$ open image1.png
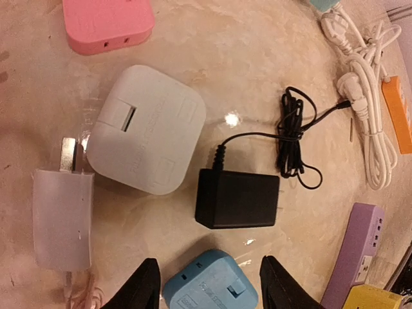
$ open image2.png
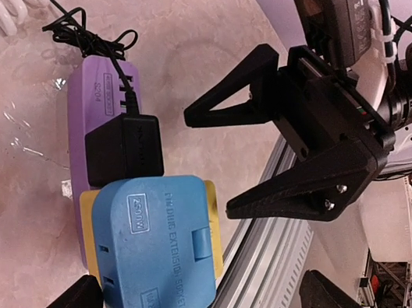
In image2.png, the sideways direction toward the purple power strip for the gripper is left.
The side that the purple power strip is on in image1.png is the right.
